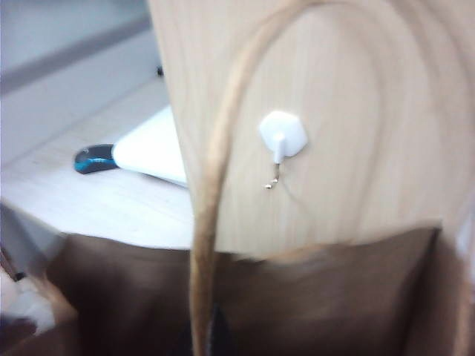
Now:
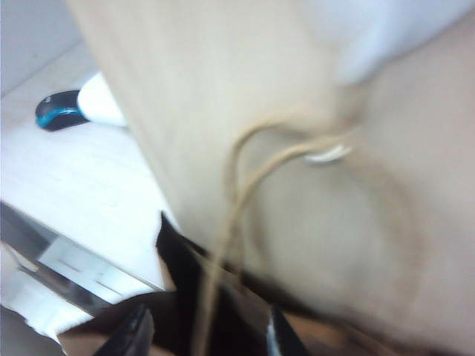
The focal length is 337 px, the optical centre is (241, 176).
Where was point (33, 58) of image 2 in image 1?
[70, 116]
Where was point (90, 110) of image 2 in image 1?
[122, 160]
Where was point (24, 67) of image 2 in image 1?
[61, 122]
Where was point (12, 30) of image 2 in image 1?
[58, 95]
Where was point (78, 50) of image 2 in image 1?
[106, 113]
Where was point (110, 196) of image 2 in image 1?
[132, 224]
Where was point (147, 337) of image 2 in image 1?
on the gripper
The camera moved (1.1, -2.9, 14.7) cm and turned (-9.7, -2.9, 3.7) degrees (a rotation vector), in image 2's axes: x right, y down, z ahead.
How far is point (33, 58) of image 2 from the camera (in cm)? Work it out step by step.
Match in image 1: (70, 116)
Lens distortion: small
Corrected for the turn = (70, 116) rotated by (9.7, 2.9, -3.7) degrees = (79, 68)
Parallax in x = 79 - 33 = 46 px
Pixels from centre = 79 - 241 = -162 px
Depth = (focal length * move right - pixels from centre * move ahead) / parallax = (337 * 1.1 - (-162) * 14.7) / 46 = (370.7 - (-2381.4)) / 46 = 2752.1 / 46 = 59.8 cm
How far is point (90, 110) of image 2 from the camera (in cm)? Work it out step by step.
Match in image 1: (122, 160)
Lens distortion: small
Corrected for the turn = (122, 160) rotated by (9.7, 2.9, -3.7) degrees = (136, 110)
Parallax in x = 136 - 90 = 46 px
Pixels from centre = 136 - 241 = -105 px
Depth = (focal length * move right - pixels from centre * move ahead) / parallax = (337 * 1.1 - (-105) * 14.7) / 46 = (370.7 - (-1543.5)) / 46 = 1914.2 / 46 = 41.6 cm
